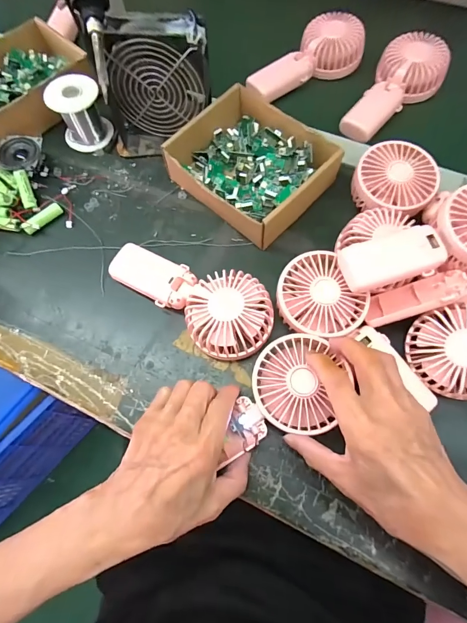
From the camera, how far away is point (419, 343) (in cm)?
32.5

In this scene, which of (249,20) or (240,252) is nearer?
(240,252)

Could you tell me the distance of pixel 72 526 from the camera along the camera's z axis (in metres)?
0.25

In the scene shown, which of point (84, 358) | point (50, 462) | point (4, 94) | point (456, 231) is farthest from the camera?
point (50, 462)

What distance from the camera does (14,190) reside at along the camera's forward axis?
0.43 metres

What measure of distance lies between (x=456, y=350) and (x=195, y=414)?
234 millimetres

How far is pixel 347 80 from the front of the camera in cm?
50.3

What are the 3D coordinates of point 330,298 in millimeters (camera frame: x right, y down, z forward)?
(94, -13, 330)

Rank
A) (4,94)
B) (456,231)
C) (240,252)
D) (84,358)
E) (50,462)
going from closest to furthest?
(456,231), (84,358), (240,252), (4,94), (50,462)

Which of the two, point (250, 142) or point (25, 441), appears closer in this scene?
point (250, 142)

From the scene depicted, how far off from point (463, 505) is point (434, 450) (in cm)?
3.5

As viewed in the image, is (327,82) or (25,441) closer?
(327,82)

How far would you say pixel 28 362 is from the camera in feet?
1.18

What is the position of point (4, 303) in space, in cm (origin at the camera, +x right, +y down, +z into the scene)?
(-25.8, -0.9, 38.5)

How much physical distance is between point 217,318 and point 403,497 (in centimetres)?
20.0

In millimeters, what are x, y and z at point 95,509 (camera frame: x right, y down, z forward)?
(-103, 148, 256)

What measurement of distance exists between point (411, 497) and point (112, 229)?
395 mm

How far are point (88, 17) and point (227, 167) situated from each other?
7.68 inches

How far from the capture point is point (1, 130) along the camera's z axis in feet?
1.44

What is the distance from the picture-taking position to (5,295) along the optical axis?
1.272 feet

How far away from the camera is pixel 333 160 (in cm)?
38.1

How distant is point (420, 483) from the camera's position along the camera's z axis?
226mm

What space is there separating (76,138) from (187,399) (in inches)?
15.52
